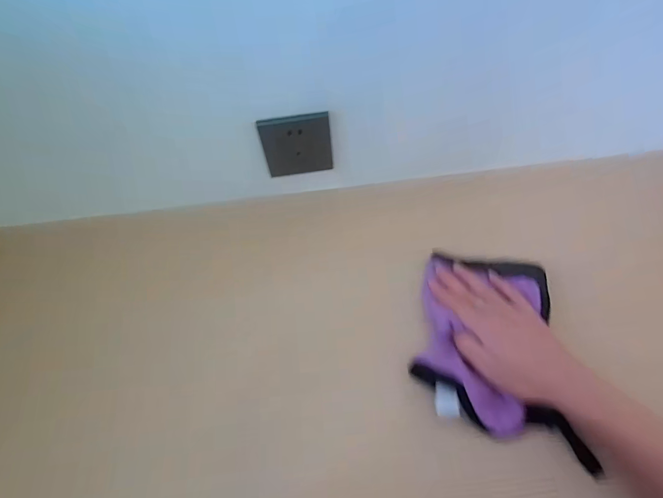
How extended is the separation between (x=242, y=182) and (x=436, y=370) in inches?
19.62

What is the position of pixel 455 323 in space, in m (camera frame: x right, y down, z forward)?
(0.127, 0.076, 0.373)

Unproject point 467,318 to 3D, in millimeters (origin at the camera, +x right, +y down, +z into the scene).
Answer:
(139, 71, 371)

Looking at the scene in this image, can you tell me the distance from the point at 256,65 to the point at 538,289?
1.960 feet

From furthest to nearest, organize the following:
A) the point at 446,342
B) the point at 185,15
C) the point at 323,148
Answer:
the point at 185,15 > the point at 323,148 > the point at 446,342

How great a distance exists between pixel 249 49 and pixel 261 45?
0.024 m

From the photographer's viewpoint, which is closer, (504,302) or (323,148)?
(504,302)

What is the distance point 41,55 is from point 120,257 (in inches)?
11.25

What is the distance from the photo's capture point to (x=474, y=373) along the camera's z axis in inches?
13.49

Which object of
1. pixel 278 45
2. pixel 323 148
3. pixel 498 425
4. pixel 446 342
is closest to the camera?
pixel 498 425

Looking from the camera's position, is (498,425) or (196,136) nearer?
(498,425)

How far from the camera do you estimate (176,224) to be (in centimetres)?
62.1

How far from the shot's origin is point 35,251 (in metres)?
0.513

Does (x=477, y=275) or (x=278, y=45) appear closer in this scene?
(x=477, y=275)

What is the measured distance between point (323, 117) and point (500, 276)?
274 mm

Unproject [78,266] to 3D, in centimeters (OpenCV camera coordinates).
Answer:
(-38.5, 2.6, 55.3)

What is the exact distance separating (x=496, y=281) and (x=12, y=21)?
0.621m

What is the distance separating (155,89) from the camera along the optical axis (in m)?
0.577

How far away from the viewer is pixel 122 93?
539 mm

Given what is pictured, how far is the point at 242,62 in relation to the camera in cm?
65.9

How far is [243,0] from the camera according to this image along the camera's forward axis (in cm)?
63.8

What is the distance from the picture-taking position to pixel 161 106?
1.928ft

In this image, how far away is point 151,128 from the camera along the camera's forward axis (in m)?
0.584
